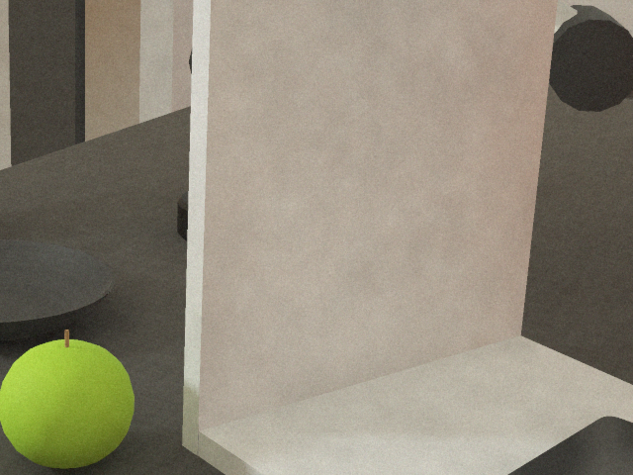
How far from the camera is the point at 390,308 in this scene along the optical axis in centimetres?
87.4

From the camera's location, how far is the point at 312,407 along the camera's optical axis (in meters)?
0.84

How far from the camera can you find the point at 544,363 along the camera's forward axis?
923mm

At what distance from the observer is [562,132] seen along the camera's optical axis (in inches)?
66.13

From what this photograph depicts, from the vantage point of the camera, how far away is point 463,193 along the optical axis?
88.8cm

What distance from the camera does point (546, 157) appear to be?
1.55 m

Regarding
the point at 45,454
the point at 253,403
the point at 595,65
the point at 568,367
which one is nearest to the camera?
the point at 45,454

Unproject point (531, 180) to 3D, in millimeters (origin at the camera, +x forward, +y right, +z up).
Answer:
(930, 151, 40)

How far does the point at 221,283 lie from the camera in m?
0.78

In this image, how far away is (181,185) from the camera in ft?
4.45

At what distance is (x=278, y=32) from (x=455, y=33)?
143 mm

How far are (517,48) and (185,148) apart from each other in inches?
26.60

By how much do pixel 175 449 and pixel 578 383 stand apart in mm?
278

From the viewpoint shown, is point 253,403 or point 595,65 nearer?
point 253,403

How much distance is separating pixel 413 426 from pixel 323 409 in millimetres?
58

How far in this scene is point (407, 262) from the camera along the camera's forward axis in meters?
0.87

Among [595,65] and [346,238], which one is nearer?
[346,238]

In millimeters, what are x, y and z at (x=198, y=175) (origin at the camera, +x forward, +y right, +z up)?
(752, -67, 35)

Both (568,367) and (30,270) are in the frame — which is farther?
(30,270)

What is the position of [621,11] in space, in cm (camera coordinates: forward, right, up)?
(363.3, 83.6, 61.9)

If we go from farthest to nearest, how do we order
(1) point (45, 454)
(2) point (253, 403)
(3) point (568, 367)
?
(3) point (568, 367) → (2) point (253, 403) → (1) point (45, 454)

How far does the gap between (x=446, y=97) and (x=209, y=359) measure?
22.9 cm

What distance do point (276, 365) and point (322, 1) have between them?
225 millimetres
